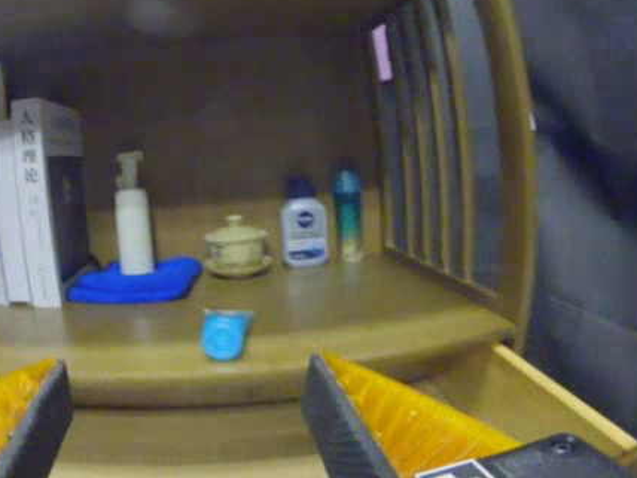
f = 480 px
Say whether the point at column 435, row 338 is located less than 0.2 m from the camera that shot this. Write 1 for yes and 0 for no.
0
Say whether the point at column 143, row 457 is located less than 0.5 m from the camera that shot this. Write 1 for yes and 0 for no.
1
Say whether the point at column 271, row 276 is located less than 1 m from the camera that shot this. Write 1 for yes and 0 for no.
1
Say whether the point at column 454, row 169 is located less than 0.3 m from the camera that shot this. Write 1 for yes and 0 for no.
0
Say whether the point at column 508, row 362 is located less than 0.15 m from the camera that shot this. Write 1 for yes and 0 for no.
0
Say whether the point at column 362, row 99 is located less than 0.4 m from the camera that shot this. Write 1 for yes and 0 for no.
0
